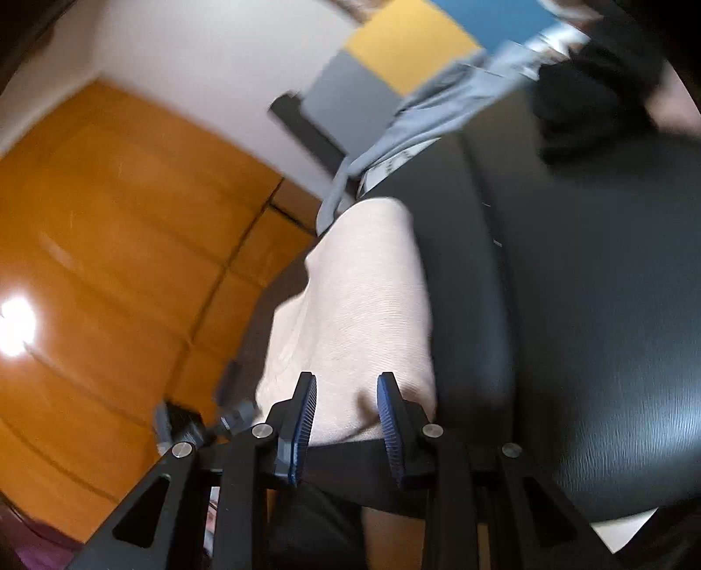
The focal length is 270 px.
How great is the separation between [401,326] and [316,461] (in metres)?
0.164

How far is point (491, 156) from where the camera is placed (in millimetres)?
191

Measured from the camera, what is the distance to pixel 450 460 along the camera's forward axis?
6.2 centimetres

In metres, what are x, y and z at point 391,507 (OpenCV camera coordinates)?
(0.031, 0.136, 0.140)

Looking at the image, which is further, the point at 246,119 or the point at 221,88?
the point at 246,119

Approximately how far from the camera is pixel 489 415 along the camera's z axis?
12.2 centimetres

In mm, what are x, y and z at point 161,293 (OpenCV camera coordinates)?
(-765, -45, 928)

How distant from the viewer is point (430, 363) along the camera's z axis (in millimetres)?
163

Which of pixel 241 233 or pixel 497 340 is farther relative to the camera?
pixel 241 233

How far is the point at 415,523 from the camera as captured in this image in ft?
0.401

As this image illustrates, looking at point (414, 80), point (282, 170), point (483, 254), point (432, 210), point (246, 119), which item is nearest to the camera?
point (483, 254)

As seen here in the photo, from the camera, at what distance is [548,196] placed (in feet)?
0.428

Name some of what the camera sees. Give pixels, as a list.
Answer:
- orange floor (109,262)
- grey-blue garment (407,118)

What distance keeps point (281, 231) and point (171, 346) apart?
0.794 m

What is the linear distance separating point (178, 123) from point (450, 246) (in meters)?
1.800

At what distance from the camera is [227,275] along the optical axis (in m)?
1.130

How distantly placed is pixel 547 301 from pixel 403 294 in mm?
97

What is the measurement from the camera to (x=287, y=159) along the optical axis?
1.398 meters
